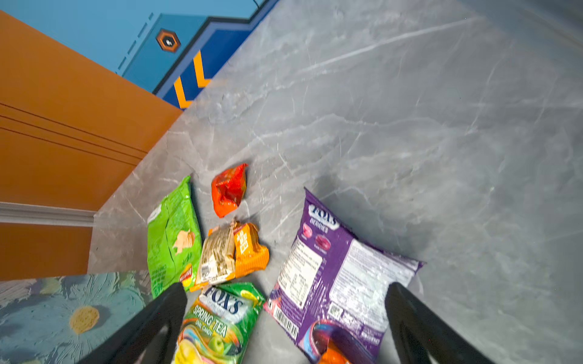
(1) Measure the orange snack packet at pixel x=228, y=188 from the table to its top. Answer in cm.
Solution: 4.5
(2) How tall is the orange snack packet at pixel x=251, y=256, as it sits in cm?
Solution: 2.2
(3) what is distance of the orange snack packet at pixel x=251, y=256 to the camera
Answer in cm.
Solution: 30.0
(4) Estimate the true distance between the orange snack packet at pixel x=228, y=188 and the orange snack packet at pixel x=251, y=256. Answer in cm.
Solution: 10.9
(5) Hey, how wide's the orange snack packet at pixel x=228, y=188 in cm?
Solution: 5.4
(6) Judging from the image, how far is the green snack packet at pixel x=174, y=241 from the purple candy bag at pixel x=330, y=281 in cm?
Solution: 33.3
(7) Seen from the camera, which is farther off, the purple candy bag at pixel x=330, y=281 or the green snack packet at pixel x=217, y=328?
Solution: green snack packet
